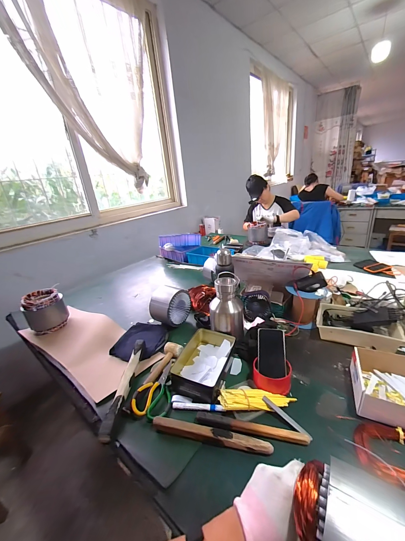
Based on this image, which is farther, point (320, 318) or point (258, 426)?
point (320, 318)

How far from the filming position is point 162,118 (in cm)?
235.5

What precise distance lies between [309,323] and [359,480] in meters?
0.64

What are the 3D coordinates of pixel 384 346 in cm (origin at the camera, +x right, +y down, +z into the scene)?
(57.6, 24.0, 71.9)

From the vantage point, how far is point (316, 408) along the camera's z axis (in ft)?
1.93

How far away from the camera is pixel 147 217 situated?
2110mm

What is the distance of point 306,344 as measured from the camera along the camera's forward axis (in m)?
0.80

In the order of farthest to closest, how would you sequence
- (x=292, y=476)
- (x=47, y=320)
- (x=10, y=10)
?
(x=10, y=10), (x=47, y=320), (x=292, y=476)

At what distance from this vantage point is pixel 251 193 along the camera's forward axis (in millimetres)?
1949

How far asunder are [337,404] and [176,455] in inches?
16.77

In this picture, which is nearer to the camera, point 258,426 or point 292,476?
point 292,476

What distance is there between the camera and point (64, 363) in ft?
2.58

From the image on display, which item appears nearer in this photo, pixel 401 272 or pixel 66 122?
pixel 401 272

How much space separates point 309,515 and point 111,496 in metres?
1.27

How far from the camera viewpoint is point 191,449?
524mm

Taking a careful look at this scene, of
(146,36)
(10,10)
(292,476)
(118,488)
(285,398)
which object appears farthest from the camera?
(146,36)

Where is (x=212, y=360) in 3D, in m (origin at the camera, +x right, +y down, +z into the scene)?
(0.032, 0.289, 0.729)

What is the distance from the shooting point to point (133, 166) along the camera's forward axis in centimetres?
188.4

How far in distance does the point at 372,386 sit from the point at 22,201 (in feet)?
9.58

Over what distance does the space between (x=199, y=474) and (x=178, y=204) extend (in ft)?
7.75

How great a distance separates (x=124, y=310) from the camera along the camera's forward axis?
117.8 centimetres

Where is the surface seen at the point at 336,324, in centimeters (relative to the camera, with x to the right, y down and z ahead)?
(51.4, 20.6, 87.0)

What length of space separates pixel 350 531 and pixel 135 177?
7.016 ft
